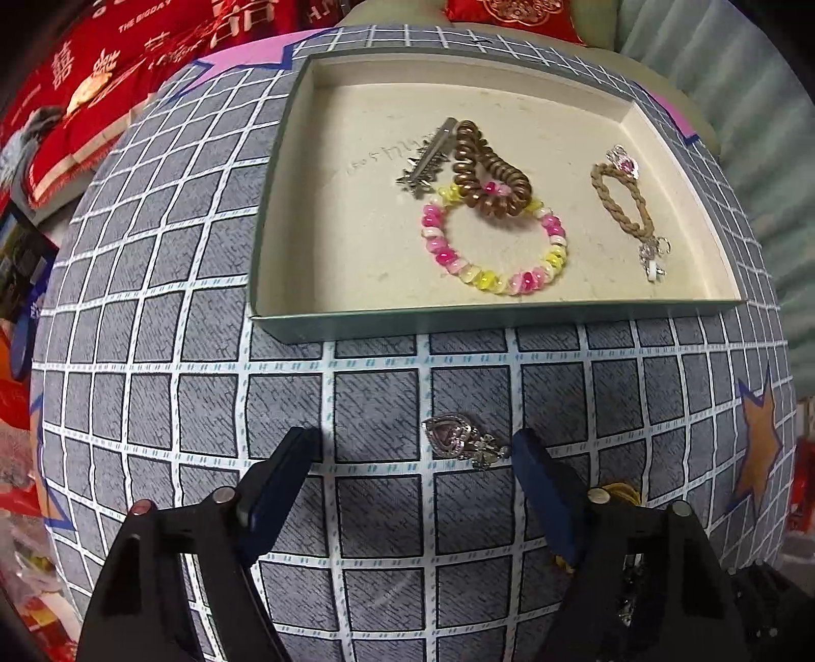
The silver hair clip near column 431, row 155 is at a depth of 6 inches.
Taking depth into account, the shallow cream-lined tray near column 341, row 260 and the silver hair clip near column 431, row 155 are 3 inches apart.
